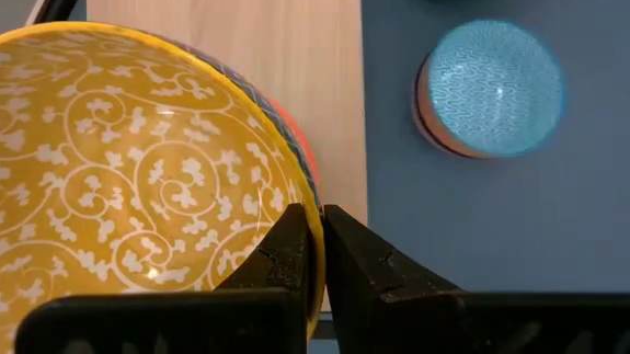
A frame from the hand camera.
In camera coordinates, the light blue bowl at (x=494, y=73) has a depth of 29.3 cm.
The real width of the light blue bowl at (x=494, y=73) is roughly 11.2 cm.
